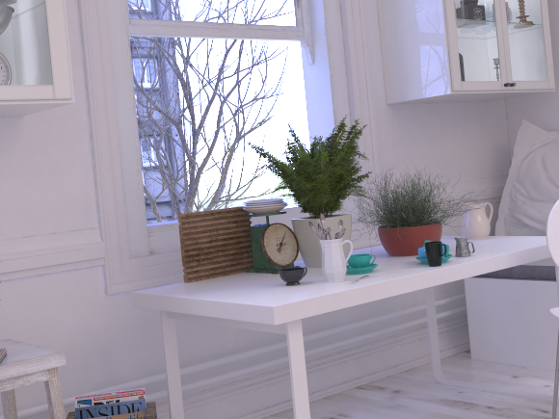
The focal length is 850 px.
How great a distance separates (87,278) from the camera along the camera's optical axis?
3.03m

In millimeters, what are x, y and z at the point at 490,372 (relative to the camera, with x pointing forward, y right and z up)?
(3790, 926, -715)

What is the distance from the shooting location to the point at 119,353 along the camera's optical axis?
10.2 feet

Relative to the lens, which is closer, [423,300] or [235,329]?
[235,329]

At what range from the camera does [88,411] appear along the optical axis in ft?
8.88

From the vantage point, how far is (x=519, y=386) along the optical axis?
3522mm

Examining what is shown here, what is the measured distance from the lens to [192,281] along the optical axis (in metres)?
2.93

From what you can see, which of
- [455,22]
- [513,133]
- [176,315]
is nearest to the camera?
[176,315]

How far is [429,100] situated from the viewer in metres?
4.06

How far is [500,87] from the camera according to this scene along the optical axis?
13.0 feet

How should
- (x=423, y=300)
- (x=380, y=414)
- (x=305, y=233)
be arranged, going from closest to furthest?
(x=305, y=233) < (x=380, y=414) < (x=423, y=300)

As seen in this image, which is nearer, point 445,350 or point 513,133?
point 445,350

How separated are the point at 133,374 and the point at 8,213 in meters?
0.75

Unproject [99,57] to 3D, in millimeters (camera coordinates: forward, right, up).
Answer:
(3066, -649, 550)

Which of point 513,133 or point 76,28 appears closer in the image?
point 76,28

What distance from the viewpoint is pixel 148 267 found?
3185mm

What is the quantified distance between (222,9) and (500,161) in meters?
1.83

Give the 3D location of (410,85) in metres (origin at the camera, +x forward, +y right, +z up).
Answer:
(3.90, 0.60, 0.57)

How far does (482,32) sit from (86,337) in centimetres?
221

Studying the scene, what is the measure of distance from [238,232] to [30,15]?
1051 millimetres

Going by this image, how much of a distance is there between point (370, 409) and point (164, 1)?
1826 millimetres

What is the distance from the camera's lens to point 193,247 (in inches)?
116

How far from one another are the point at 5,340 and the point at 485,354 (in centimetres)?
227
